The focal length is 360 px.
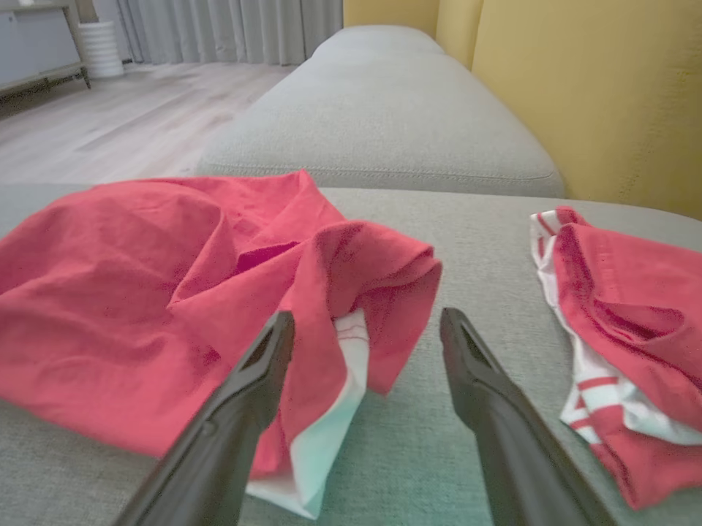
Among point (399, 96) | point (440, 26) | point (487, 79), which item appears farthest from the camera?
point (440, 26)

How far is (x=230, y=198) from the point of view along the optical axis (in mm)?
230

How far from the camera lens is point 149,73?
2952 mm

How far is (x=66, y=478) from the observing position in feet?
0.415

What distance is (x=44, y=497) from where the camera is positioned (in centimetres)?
12.1

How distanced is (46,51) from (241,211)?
283.9cm

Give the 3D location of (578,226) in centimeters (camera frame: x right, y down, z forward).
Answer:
(12.4, -2.0, 19.3)

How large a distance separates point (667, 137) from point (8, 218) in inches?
25.92

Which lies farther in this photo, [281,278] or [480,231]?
[480,231]

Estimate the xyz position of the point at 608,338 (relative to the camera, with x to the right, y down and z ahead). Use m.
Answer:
(0.117, 0.034, 0.156)

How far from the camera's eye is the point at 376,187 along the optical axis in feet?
1.636

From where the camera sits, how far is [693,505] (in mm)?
119

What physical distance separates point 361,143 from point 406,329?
0.430 m

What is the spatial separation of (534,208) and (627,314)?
19.5 centimetres

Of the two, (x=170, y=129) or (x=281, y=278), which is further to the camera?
(x=170, y=129)

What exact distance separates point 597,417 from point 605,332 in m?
0.044

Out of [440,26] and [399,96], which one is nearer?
[399,96]

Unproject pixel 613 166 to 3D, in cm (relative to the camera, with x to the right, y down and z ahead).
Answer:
(33.9, -12.5, 45.9)

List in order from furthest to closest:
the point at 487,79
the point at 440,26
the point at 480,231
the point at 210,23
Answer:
the point at 210,23 > the point at 440,26 > the point at 487,79 > the point at 480,231

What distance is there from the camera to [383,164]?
0.498 meters

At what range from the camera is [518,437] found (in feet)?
0.208

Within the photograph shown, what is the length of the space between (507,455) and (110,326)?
153 mm

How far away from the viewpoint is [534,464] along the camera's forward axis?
0.058 metres
